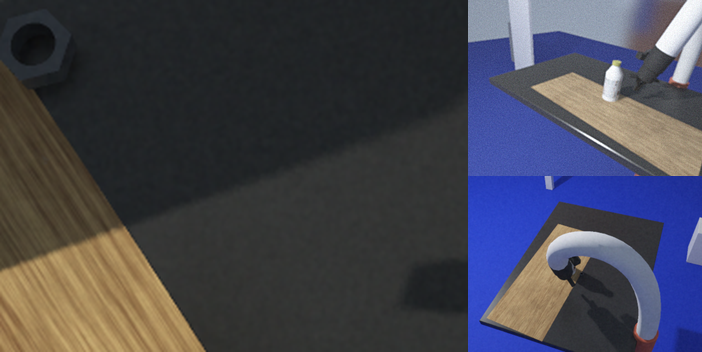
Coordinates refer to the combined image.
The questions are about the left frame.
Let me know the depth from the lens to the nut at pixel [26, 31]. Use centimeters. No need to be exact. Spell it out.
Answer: sixteen centimetres
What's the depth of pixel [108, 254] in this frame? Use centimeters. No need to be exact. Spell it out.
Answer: sixteen centimetres
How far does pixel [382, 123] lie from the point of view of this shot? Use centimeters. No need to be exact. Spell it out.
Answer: seventeen centimetres
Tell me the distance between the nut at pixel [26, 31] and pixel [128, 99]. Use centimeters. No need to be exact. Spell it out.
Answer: three centimetres
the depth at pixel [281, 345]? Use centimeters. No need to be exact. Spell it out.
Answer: sixteen centimetres
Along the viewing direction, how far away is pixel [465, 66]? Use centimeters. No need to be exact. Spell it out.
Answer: seventeen centimetres
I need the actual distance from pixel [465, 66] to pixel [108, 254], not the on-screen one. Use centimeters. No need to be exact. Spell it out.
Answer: ten centimetres
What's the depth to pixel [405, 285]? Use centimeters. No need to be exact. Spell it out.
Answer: sixteen centimetres
